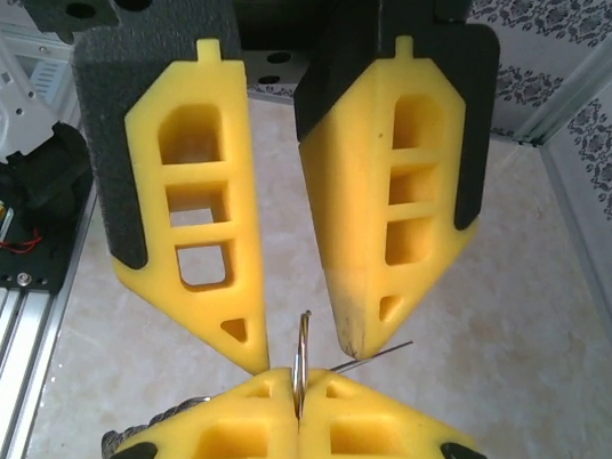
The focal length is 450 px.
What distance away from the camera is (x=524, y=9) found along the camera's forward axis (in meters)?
0.654

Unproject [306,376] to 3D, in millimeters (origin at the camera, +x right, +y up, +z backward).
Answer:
(0, -28, -86)

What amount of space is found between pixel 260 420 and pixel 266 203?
1.787 feet

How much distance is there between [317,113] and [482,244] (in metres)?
0.610

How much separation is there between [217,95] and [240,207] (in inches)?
0.77

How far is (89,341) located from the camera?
1.532 ft

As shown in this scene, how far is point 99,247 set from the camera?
521 mm

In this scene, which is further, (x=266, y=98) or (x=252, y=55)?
(x=266, y=98)

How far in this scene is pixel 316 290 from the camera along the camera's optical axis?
1.845 feet

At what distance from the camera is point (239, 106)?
2.97 inches

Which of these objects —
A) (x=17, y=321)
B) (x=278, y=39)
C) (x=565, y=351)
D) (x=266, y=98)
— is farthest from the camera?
(x=266, y=98)

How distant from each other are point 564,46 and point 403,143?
775 mm

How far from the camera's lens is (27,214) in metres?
0.464

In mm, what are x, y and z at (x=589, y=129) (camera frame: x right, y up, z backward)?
(480, 169, -759)

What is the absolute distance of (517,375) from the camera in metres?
0.571

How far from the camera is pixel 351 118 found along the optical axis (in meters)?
0.095

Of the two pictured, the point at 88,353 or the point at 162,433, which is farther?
the point at 88,353
